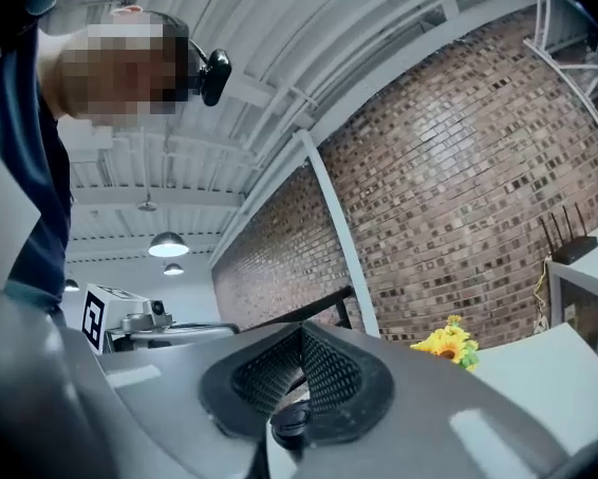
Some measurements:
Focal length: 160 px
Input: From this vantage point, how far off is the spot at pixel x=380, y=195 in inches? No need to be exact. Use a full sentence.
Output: The distance from the camera to the spot at pixel x=380, y=195 is 41 in.
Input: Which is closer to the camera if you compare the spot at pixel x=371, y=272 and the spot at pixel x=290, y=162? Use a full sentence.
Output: Looking at the spot at pixel x=371, y=272 and the spot at pixel x=290, y=162, the camera sits closer to the spot at pixel x=371, y=272.
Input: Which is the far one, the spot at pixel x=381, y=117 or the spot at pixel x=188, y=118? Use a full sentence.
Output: In terms of distance to the camera, between the spot at pixel x=381, y=117 and the spot at pixel x=188, y=118 the larger belongs to the spot at pixel x=188, y=118.
